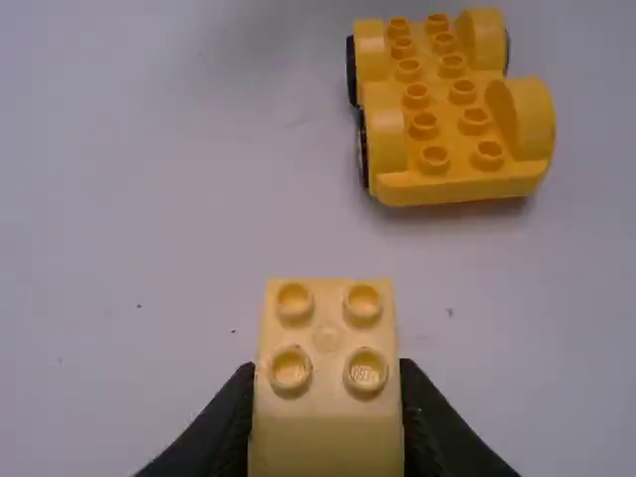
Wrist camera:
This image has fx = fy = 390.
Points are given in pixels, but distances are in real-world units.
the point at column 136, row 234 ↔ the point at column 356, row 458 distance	108 millimetres.
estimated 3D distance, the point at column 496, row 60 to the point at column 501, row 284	84 millimetres.
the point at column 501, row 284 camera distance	116 millimetres.
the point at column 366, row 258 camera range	125 millimetres.
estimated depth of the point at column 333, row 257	127 millimetres.
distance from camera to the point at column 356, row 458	80 millimetres.
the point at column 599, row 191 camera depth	131 millimetres.
